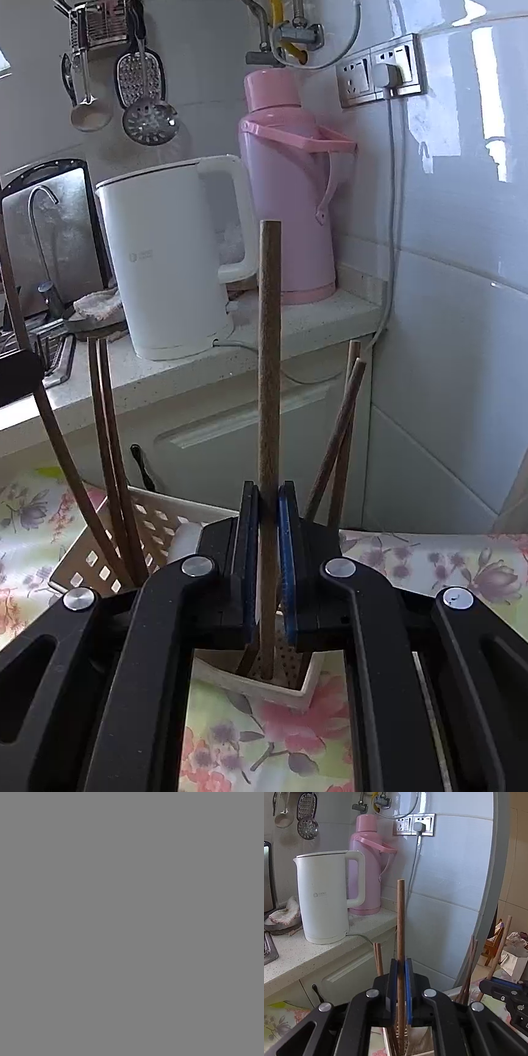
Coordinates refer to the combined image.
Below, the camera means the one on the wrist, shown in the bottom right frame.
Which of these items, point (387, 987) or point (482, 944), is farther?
point (482, 944)

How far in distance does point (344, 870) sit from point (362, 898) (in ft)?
0.36

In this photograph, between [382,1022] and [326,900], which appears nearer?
[382,1022]

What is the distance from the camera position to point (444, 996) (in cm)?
7.5

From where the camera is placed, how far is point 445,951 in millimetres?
570

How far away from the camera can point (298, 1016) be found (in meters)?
0.27

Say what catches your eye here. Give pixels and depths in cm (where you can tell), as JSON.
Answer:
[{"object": "pink thermos", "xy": [372, 874], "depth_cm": 54.0}, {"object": "white electric kettle", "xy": [322, 896], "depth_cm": 35.2}, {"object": "speckled bench", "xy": [302, 954], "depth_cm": 35.2}, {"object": "brown wooden chopstick", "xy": [401, 924], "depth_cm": 11.8}, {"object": "floral tablecloth", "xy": [275, 1021]}]

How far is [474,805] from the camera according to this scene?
323mm

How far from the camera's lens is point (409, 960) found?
0.387 ft

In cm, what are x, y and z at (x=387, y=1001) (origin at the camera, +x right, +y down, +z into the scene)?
(-0.5, 4.2, 7.6)

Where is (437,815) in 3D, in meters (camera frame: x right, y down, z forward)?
(0.135, -0.368, 0.410)

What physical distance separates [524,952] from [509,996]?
5.687 ft

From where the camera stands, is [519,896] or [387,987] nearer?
[387,987]

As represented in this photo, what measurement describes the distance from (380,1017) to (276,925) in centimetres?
51.2

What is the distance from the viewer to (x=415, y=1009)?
0.236 feet

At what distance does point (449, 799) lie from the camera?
360 mm

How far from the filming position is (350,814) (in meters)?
0.62

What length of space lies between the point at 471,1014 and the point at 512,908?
2.30 meters
